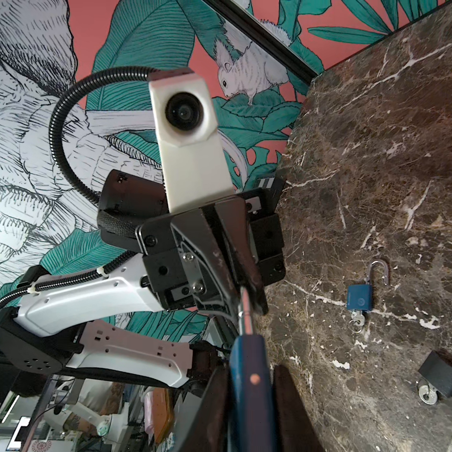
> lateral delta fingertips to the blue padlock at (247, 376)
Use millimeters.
1 millimetre right
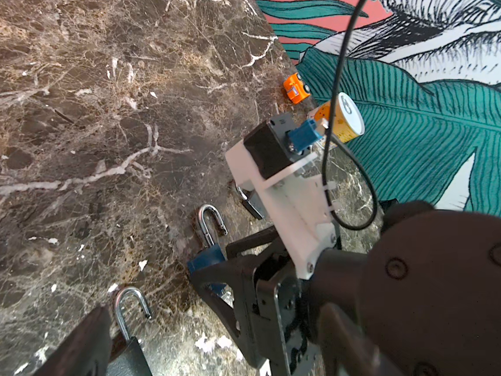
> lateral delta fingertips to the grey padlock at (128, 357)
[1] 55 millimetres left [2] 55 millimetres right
1
